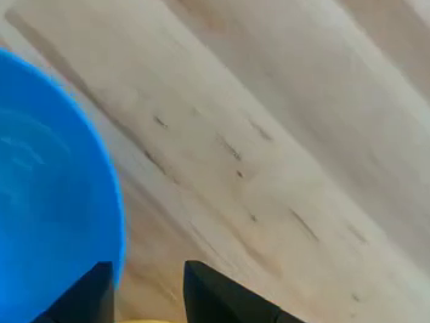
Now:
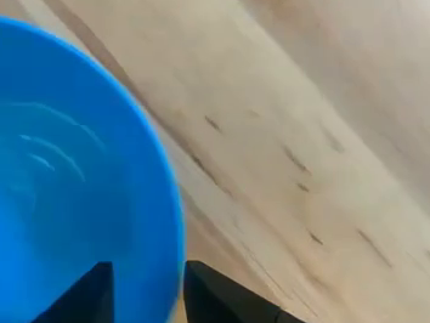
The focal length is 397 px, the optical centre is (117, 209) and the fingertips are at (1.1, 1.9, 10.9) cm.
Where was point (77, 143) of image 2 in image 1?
[42, 143]
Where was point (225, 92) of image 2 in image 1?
[168, 94]
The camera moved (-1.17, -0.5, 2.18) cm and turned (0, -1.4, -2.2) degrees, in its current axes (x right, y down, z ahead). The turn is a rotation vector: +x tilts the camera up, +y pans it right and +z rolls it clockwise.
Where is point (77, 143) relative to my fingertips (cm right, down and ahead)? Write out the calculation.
Same point in image 1: (42, 143)
Lens distortion: small
With the camera's turn undone = (42, 143) rotated by (0, 1.4, 2.2) degrees = (55, 141)
Parallax in x = 55 - 77 = -22 px
Pixels from centre = 55 - 117 = -62 px
Depth = (focal length * move right - pixels from centre * move ahead) / parallax = (397 * (-1.17) - (-62) * 2.18) / (-22) = (-464.49 - (-135.16)) / (-22) = -329.33 / (-22) = 15.0 cm
Right of the camera = (x - centre x) * depth / focal length = (77 - 117) * 15.0 / 397 = -1.5 cm
Down from the camera = (y - centre y) * depth / focal length = (143 - 209) * 15.0 / 397 = -2.5 cm
Offset = (right, down, depth) - fingertips = (-1.5, -2.5, 15.0) - (1.1, 1.9, 10.9) = (-2.6, -4.4, 4.1) cm
Would closing now pinch that exact spot? no
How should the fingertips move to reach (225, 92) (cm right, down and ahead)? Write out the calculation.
Same point in image 1: (168, 94)
Lens distortion: small
With the camera's turn undone = (168, 94) rotated by (0, 1.4, 2.2) degrees = (182, 96)
Parallax in x = 182 - 225 = -43 px
Pixels from centre = 182 - 117 = 65 px
Depth = (focal length * move right - pixels from centre * move ahead) / parallax = (397 * (-1.17) - 65 * 2.18) / (-43) = (-464.49 - 141.7) / (-43) = -606.19 / (-43) = 14.1 cm
Right of the camera = (x - centre x) * depth / focal length = (225 - 117) * 14.1 / 397 = 3.8 cm
Down from the camera = (y - centre y) * depth / focal length = (92 - 209) * 14.1 / 397 = -4.2 cm
Offset = (right, down, depth) - fingertips = (3.8, -4.2, 14.1) - (1.1, 1.9, 10.9) = (2.7, -6.1, 3.2) cm
Would closing now pinch that exact spot? no
